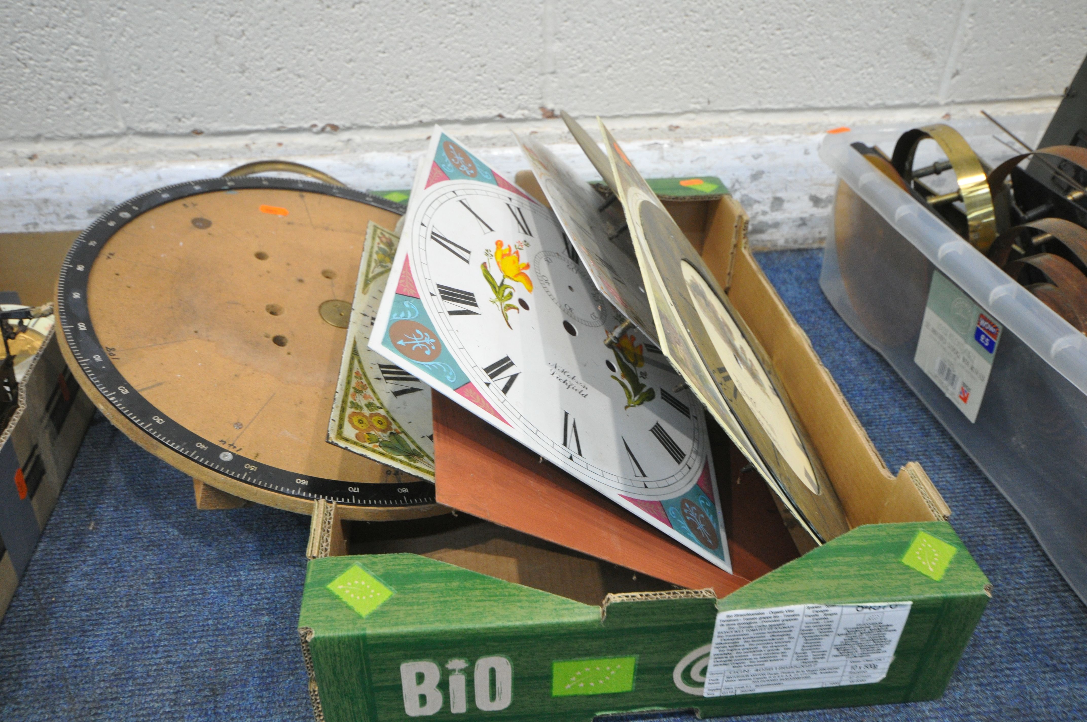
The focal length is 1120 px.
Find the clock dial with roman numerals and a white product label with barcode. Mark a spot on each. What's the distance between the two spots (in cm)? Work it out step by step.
Clock dial with roman numerals: at (540, 347), depth ≈ 71.7 cm
White product label with barcode: at (802, 647), depth ≈ 64.9 cm
Difference across the image ≈ 23.2 cm
Depth difference = 71.7 - 64.9 = 6.8 cm
Total distance = √(difference across the image² + depth difference²) = √(23.2² + 6.8²) = 24.2 cm
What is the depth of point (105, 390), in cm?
73.9
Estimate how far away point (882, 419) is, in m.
0.971
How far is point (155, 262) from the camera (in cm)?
83.7
